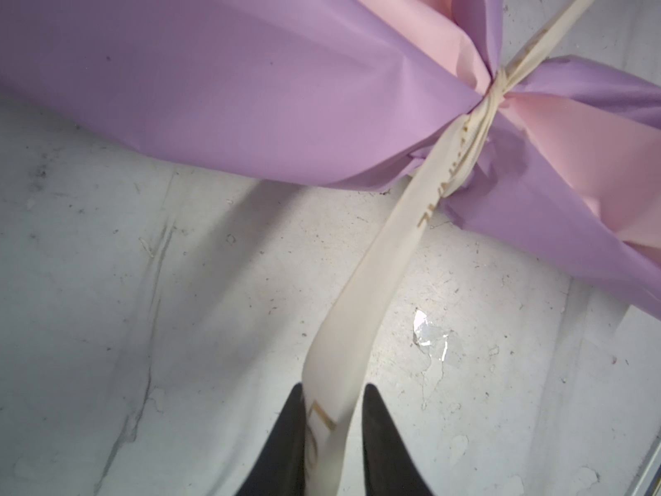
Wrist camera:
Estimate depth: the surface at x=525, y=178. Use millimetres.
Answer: 106 mm
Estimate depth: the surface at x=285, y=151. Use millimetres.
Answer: 100 mm
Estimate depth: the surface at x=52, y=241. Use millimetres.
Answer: 126 mm
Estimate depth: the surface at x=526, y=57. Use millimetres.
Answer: 107 mm
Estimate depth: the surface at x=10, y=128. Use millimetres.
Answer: 124 mm
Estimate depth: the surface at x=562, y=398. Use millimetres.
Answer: 178 mm
